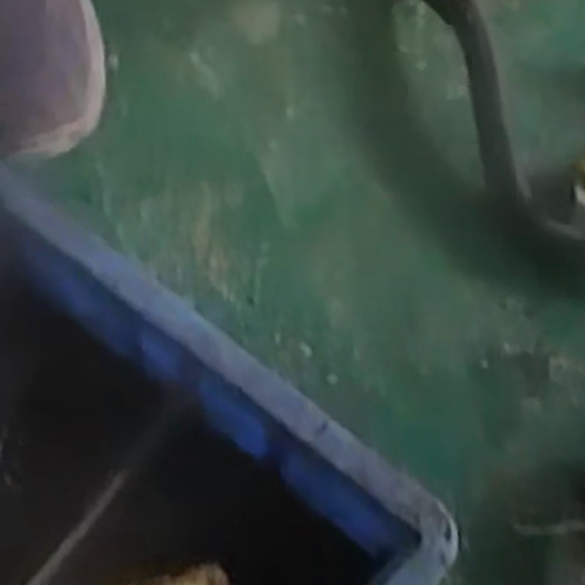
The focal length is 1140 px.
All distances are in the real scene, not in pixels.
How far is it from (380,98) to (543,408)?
0.18m

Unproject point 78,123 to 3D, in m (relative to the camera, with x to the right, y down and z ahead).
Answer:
(-0.103, -0.081, 0.540)

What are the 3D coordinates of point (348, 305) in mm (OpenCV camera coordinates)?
(26, 6, 542)

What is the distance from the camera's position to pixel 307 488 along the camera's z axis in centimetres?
47.4

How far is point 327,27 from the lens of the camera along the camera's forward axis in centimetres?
60.3

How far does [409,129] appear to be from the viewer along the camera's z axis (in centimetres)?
58.0

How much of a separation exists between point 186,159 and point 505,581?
245mm

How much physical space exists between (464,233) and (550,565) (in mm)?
158

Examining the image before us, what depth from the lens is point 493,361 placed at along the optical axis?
21.25 inches

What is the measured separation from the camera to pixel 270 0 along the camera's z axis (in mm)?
603

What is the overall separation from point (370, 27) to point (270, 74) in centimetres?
6.2

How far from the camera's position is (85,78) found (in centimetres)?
54.4

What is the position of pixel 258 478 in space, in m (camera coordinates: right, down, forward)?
(-0.015, 0.080, 0.497)

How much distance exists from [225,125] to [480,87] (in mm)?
128

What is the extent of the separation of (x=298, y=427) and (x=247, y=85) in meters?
0.22

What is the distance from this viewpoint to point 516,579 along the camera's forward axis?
50.3cm

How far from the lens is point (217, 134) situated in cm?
56.7

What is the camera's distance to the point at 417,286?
0.55m
